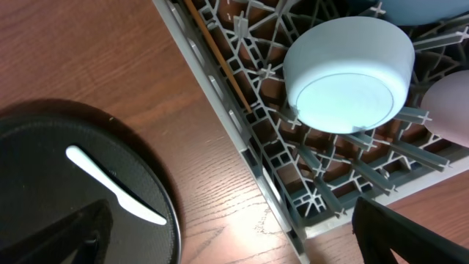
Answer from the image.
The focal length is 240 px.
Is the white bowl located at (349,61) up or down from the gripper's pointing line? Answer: up
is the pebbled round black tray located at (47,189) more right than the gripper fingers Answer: no
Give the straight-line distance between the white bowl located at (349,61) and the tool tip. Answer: 0.155 m
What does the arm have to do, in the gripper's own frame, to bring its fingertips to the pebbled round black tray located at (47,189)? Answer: 0.278 m left, then 0.155 m down, then 0.211 m forward
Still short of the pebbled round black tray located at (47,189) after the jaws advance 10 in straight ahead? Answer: no
